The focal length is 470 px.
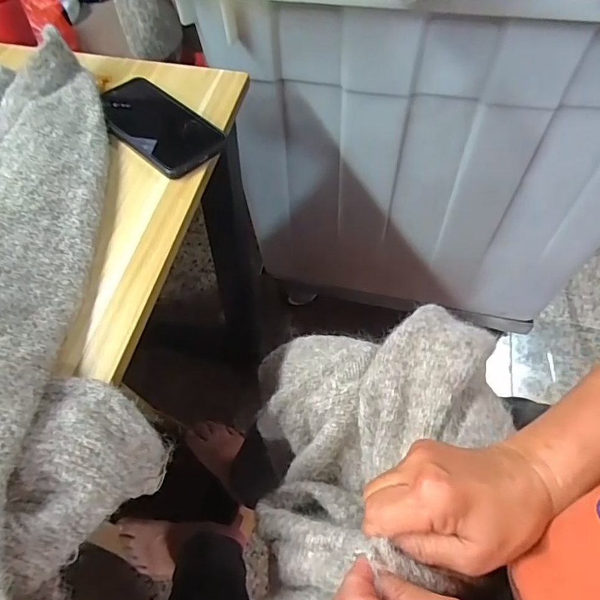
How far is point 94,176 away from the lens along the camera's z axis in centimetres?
42.5

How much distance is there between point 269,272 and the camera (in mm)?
1007

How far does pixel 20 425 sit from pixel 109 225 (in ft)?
0.651

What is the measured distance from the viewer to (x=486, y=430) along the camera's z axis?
0.363 m

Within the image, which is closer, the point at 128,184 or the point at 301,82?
the point at 128,184

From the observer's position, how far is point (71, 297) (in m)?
0.359

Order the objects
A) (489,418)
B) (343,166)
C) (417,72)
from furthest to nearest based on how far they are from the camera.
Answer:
(343,166) → (417,72) → (489,418)

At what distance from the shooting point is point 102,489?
0.282 metres

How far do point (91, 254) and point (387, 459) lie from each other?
29.6cm

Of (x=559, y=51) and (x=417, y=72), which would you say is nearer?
(x=559, y=51)

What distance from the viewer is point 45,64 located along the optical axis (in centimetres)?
47.2

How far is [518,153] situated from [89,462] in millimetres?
619

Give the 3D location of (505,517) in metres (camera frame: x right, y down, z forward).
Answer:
(0.108, 0.114, 0.246)

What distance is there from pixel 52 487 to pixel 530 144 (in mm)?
643

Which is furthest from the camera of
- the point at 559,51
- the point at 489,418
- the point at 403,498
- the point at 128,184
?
the point at 559,51

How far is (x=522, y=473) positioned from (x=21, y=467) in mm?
287

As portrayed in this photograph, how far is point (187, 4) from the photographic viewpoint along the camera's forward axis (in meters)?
0.560

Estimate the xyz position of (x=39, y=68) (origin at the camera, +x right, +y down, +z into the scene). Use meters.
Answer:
(-0.261, -0.232, 0.469)

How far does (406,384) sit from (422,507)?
154 millimetres

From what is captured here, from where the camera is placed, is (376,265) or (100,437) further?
(376,265)

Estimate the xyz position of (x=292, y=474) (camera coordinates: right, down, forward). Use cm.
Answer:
(-0.7, 16.8, 45.0)

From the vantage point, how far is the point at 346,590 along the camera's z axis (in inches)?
9.00

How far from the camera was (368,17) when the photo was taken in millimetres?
520
